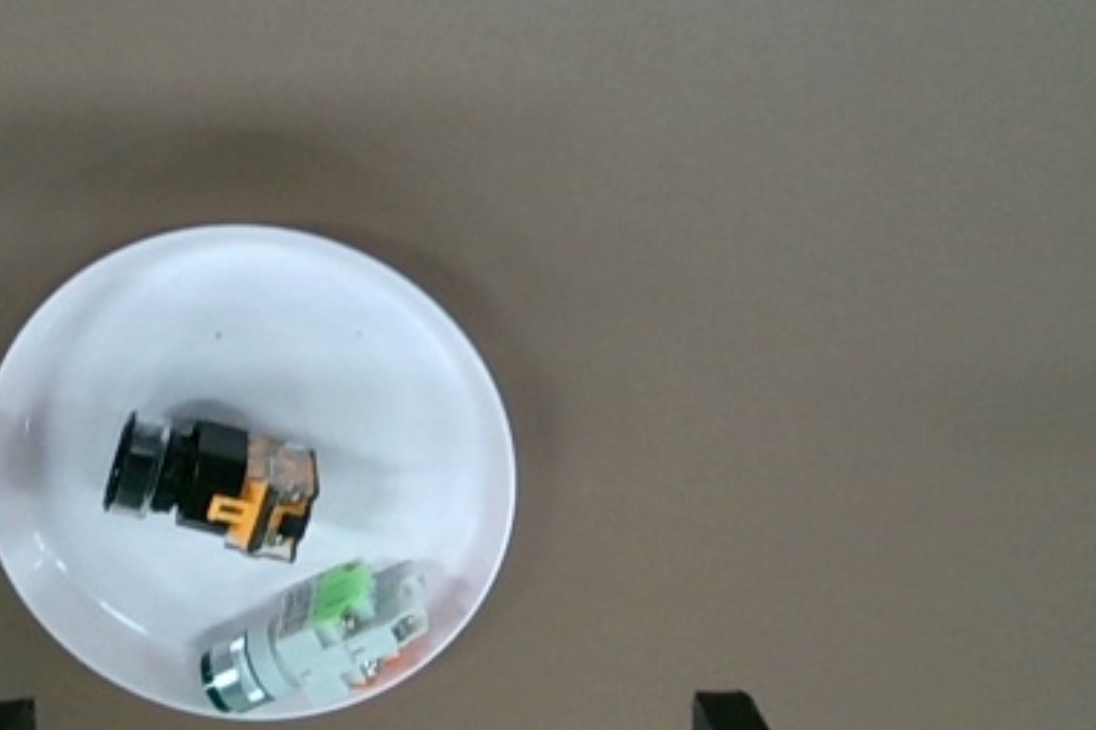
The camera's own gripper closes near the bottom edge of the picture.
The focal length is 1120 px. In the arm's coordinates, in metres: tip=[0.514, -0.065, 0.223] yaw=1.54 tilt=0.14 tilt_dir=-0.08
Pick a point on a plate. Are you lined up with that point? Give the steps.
Plate: pixel (263, 329)
Where the gripper would land: (403, 320)
Gap right in the picture ≈ -0.048 m
Gap up in the picture ≈ -0.003 m
Picture right, in the arm's axes = (cos(yaw), sin(yaw)) = (cos(1.54), sin(1.54)) = (0.031, 1.000)
Picture up, in the arm's axes = (-sin(yaw), cos(yaw)) = (-1.000, 0.031)
Move = gap right × picture right + gap up × picture up = -0.048 × (0.031, 1.000) + (-0.003) × (-1.000, 0.031) = (0.002, -0.048) m
Target = tip + move = (0.514, -0.065) + (0.002, -0.048) = (0.516, -0.113) m
Distance to move = √(0.002² + (-0.048)²) = 0.048 m
Lined up (within 0.02 m)? 0.048 ≥ 0.02, so no
